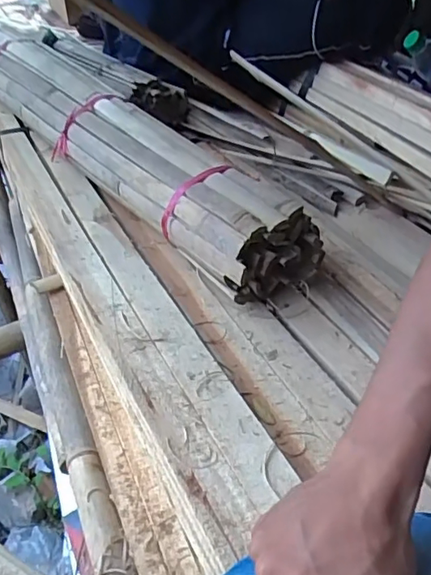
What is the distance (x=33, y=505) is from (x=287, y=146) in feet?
3.280

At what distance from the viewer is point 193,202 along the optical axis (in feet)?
2.267

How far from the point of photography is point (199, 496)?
455 mm

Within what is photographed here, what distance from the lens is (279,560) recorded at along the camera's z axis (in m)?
0.274

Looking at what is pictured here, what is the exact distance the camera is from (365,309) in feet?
2.281

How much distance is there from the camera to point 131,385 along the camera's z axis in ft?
1.830

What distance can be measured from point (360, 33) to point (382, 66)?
0.099m

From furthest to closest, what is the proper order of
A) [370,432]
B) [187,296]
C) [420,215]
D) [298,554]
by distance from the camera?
[420,215], [187,296], [370,432], [298,554]

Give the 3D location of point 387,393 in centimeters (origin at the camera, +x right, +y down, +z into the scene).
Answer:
(10.5, 6.5, 32.7)

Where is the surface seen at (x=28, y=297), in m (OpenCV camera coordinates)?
(-0.349, 0.019, 1.000)

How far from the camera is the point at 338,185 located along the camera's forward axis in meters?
0.905

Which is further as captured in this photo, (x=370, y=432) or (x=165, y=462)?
(x=165, y=462)

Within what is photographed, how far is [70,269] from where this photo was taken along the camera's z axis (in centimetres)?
72.7

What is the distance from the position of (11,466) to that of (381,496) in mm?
1220

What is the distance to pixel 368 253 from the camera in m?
0.789

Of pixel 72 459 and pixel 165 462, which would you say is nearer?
pixel 165 462

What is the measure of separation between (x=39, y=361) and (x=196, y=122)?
1.870ft

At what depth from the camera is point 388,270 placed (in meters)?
0.750

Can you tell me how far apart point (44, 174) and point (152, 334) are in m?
0.467

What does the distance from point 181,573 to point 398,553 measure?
10.78 inches

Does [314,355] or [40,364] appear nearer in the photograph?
[314,355]

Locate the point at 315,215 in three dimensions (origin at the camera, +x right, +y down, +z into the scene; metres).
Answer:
(0.161, -0.116, 0.882)

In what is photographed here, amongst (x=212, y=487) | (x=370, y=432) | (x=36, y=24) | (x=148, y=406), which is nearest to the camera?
(x=370, y=432)
